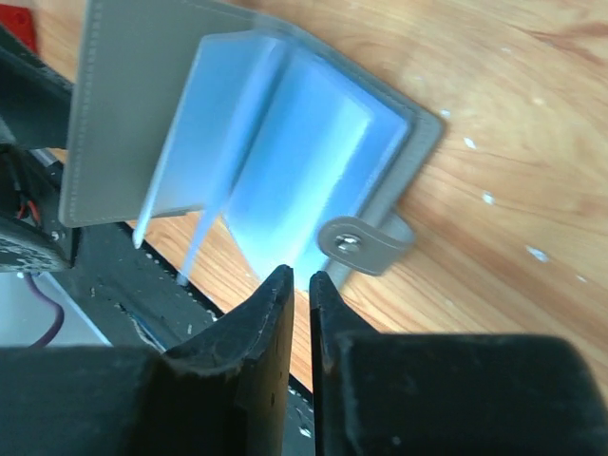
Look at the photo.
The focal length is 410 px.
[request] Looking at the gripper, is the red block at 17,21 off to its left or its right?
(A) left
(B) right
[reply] (A)
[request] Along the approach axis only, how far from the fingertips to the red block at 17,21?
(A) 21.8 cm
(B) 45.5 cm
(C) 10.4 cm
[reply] (A)
